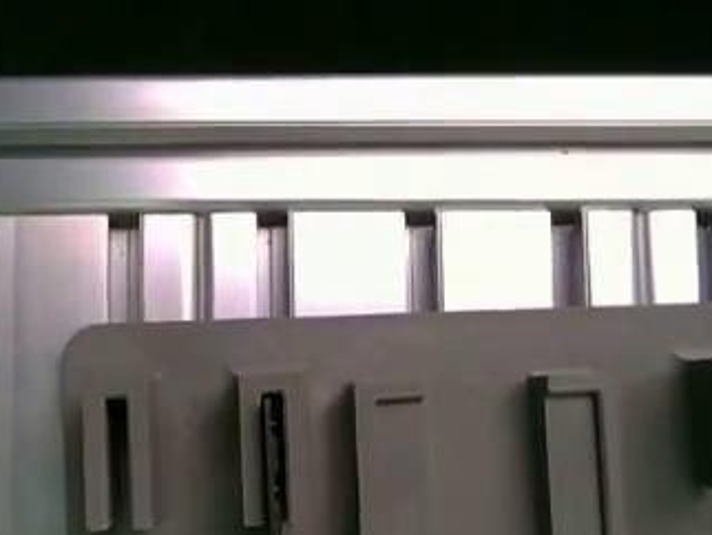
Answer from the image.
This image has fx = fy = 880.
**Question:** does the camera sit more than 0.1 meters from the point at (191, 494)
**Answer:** Yes.

